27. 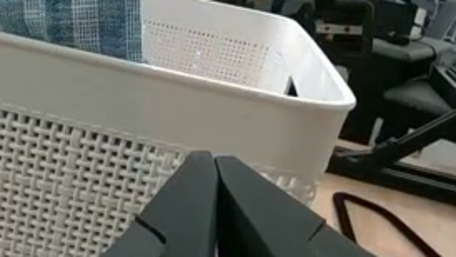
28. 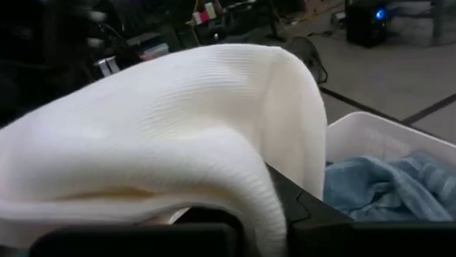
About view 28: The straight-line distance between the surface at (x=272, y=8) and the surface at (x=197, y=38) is 143cm.
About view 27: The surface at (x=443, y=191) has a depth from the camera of 54cm.
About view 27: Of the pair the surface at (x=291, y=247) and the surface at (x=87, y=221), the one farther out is the surface at (x=87, y=221).
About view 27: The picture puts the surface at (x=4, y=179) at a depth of 16cm.
